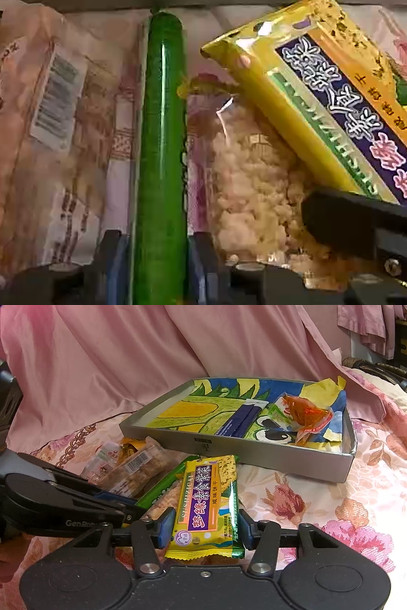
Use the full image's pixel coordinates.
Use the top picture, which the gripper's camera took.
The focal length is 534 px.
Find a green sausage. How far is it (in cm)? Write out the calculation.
Location: (158, 163)
Edge pixels: (132, 199), (186, 201)
Apparent size = sqrt((186 - 132)**2 + (201 - 199)**2) = 54 px
Physical size ~ 1.6 cm
Depth = focal length * physical size / apparent size = 534 * 1.6 / 54 = 15.8 cm
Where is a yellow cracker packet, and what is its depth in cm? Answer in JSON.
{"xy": [354, 105], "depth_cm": 16.5}
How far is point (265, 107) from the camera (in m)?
0.168
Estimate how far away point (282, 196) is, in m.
0.162
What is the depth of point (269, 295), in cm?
8.8
